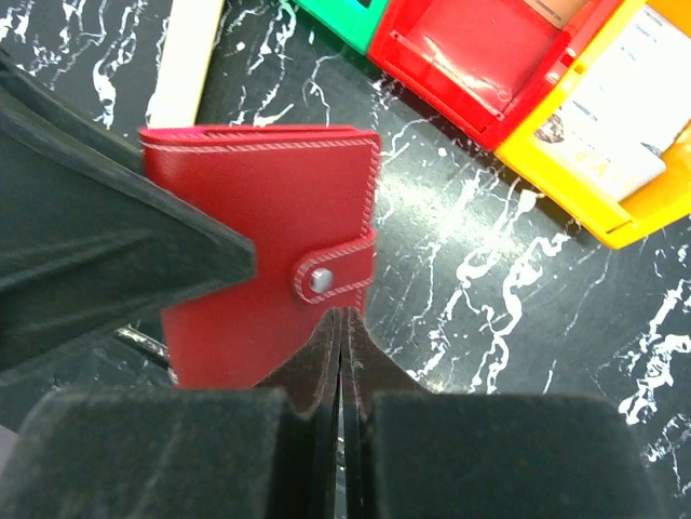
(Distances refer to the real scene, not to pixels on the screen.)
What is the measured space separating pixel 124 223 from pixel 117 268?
1.3cm

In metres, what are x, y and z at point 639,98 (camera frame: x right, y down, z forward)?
(0.225, -0.126, 0.320)

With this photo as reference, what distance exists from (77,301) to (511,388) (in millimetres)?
338

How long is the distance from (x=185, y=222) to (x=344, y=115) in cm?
26.1

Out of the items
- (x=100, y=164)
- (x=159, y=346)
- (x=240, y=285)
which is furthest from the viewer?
(x=159, y=346)

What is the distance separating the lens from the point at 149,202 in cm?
10.9

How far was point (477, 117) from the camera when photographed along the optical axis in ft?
1.005

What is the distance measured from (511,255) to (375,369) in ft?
0.958

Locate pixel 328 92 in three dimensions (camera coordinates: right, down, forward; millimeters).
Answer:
(-14, -141, 348)

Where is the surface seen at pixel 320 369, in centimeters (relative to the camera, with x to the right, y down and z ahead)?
(-0.6, 2.2, 9.0)

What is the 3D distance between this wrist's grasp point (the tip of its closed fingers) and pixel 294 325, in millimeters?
22

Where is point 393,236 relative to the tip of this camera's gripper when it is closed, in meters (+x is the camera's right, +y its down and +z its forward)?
(0.041, -0.043, 0.204)

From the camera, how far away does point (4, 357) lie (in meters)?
0.101

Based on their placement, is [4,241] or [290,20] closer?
[4,241]

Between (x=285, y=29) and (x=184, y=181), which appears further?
(x=285, y=29)

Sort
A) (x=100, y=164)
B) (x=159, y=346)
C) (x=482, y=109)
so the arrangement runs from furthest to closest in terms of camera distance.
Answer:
(x=159, y=346)
(x=482, y=109)
(x=100, y=164)

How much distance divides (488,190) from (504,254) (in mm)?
54

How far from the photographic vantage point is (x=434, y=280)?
1.162ft

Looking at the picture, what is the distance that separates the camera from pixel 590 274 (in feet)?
1.142

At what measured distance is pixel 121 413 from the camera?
0.107 feet

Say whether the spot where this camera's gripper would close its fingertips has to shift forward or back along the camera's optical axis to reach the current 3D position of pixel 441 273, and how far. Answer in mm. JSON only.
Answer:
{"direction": "forward", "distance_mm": 205}

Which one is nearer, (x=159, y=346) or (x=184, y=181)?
(x=184, y=181)

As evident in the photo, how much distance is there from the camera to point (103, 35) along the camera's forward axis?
0.354 m

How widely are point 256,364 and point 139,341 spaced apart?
0.852ft

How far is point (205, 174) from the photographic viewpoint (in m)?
0.120

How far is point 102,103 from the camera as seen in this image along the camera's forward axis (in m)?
0.357

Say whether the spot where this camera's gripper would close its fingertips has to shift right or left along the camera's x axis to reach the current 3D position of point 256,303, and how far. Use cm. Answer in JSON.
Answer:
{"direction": "left", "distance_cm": 3.0}
